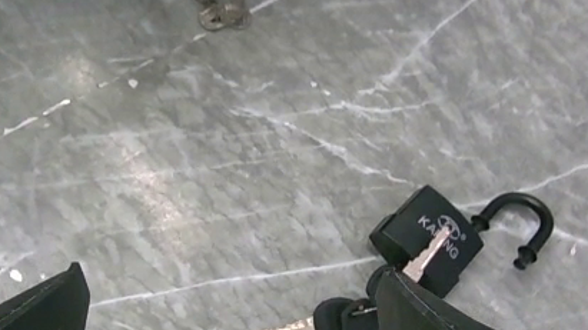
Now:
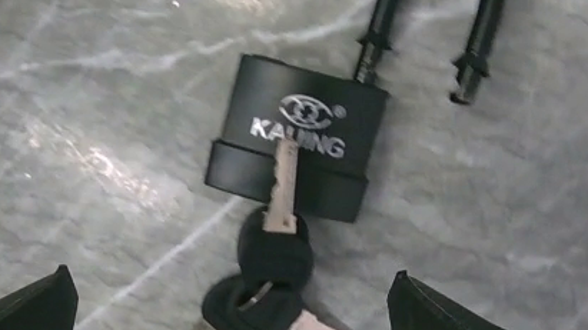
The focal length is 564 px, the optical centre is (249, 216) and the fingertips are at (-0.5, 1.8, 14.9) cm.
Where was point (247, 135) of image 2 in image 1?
[415, 221]
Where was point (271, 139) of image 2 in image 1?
[426, 229]
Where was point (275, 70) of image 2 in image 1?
[440, 200]
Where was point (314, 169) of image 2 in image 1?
[439, 257]
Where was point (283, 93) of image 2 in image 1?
[443, 212]
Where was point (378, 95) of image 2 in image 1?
[479, 242]
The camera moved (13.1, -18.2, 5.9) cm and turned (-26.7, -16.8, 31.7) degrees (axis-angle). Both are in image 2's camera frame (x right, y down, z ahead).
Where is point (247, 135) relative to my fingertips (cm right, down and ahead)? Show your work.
In image 1: (415, 221)
Lens distortion: small
Corrected for the turn = (415, 221) rotated by (26.7, 16.8, -31.7) degrees = (541, -252)
Disparity in y = -252 - 135 = -387 px
Pixels from centre = -252 - 216 = -468 px
Depth = (focal length · move down - pixels from centre · move ahead) / disparity = (564 · (-18.2) - (-468) · 5.9) / (-387) = (-10264.8 - (-2761.2)) / (-387) = -7503.6 / (-387) = 19.4 cm
Right of the camera = (x - centre x) · depth / focal length = (247 - 249) · 19.4 / 564 = -0.1 cm
Down from the camera = (y - centre y) · depth / focal length = (135 - 216) · 19.4 / 564 = -2.8 cm
Offset = (right, down, depth) - fingertips = (-0.1, -2.8, 19.4) - (-0.5, 1.8, 14.9) = (0.4, -4.6, 4.5) cm
If I closed now, would that point be between the fingertips? no
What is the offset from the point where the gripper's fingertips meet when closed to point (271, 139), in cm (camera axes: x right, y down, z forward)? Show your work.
In image 1: (426, 229)
Lens distortion: small
Corrected for the turn = (426, 229) rotated by (26.7, 16.8, -31.7) degrees = (561, -252)
Disparity in y = -252 - 139 = -391 px
Pixels from centre = -252 - 216 = -468 px
Depth = (focal length · move down - pixels from centre · move ahead) / disparity = (564 · (-18.2) - (-468) · 5.9) / (-391) = (-10264.8 - (-2761.2)) / (-391) = -7503.6 / (-391) = 19.2 cm
Right of the camera = (x - centre x) · depth / focal length = (271 - 249) · 19.2 / 564 = 0.7 cm
Down from the camera = (y - centre y) · depth / focal length = (139 - 216) · 19.2 / 564 = -2.6 cm
Offset = (right, down, depth) - fingertips = (0.7, -2.6, 19.2) - (-0.5, 1.8, 14.9) = (1.2, -4.4, 4.3) cm
If I closed now, would that point be between the fingertips? no
